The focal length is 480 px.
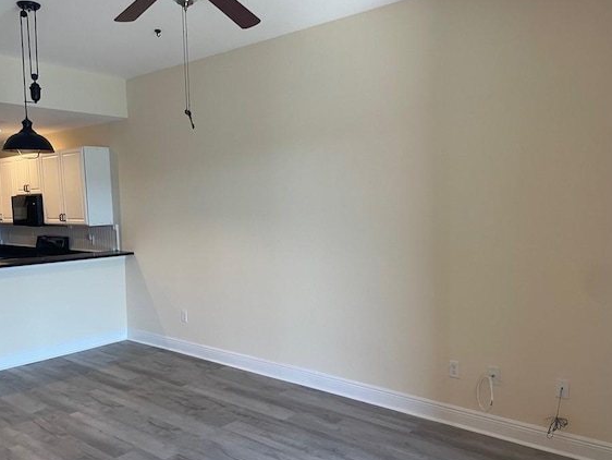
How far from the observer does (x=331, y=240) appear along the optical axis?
11.8ft

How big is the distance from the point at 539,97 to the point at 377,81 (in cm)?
105

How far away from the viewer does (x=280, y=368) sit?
13.1 feet

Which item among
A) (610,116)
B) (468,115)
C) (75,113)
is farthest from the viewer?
(75,113)

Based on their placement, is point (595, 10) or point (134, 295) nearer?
point (595, 10)

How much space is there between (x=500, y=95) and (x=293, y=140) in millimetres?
1547

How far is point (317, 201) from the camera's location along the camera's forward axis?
12.0 feet

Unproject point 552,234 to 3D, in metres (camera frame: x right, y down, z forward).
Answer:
(1.37, 0.03, 2.67)

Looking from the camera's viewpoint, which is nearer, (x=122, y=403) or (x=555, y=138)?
(x=555, y=138)

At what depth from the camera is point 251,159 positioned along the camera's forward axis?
404 centimetres

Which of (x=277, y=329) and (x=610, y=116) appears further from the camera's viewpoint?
(x=277, y=329)

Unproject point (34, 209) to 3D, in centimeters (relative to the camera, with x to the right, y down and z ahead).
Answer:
(-318, -23, 569)

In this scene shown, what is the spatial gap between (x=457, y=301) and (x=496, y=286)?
26 centimetres

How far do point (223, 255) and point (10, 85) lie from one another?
2.27m

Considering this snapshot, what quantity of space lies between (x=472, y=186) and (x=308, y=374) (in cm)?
193

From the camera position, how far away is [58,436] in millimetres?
3051

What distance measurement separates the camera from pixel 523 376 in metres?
2.81

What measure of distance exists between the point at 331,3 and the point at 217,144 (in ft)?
5.32

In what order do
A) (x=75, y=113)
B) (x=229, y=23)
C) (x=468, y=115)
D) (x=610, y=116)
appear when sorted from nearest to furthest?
(x=610, y=116)
(x=468, y=115)
(x=229, y=23)
(x=75, y=113)

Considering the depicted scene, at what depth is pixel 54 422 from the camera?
3257 mm

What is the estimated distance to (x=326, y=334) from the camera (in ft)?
12.1

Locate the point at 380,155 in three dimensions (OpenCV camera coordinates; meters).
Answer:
(0.51, -0.51, 3.29)

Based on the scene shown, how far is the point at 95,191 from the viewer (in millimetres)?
5147
